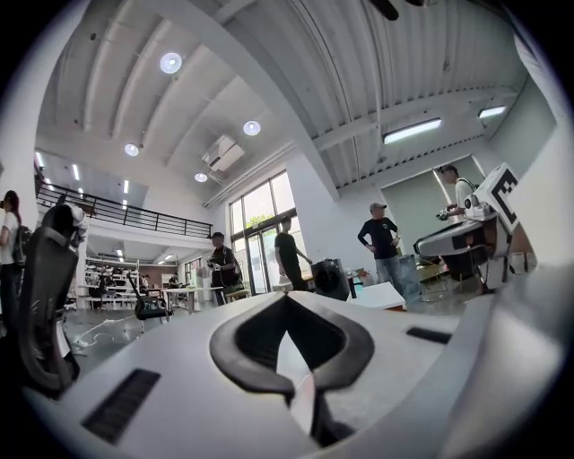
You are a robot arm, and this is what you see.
- distance from camera to the spot at pixel (193, 145): 438 cm
- distance from camera to the spot at pixel (245, 164): 559 cm
- distance from camera to the spot at pixel (355, 202): 337 cm
- distance from camera to the spot at pixel (314, 271): 287 cm
- distance from camera to the spot at pixel (161, 216): 444 cm
- distance from camera to the spot at pixel (185, 148): 434 cm
- d(the spot at pixel (193, 145), the spot at pixel (204, 273)): 579 cm
